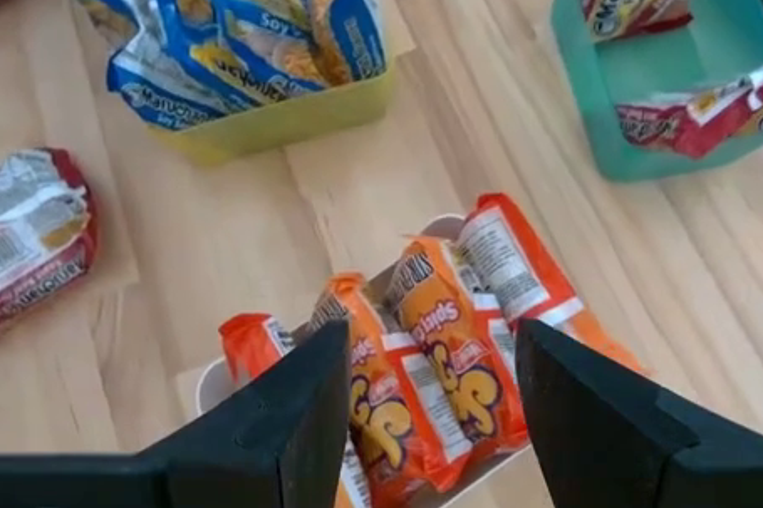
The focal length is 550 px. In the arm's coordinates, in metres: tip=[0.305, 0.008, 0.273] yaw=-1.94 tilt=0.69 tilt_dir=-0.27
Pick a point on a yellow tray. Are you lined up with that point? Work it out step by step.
Yellow tray: at (282, 109)
Going straight down, the gripper lands at: (440, 394)
Gap right in the picture ≈ -0.104 m
Gap up in the picture ≈ 0.198 m
Picture right, in the arm's axes = (cos(yaw), sin(yaw)) = (cos(-1.94), sin(-1.94)) = (-0.361, -0.933)
Picture up, in the arm's axes = (-sin(yaw), cos(yaw)) = (0.933, -0.361)
Move = gap right × picture right + gap up × picture up = -0.104 × (-0.361, -0.933) + 0.198 × (0.933, -0.361) = (0.222, 0.026) m
Goal = tip + move = (0.305, 0.008) + (0.222, 0.026) = (0.527, 0.034) m
Length of the move = √(0.222² + 0.026²) = 0.224 m
Lined up (within 0.02 m)? 0.224 ≥ 0.02, so no
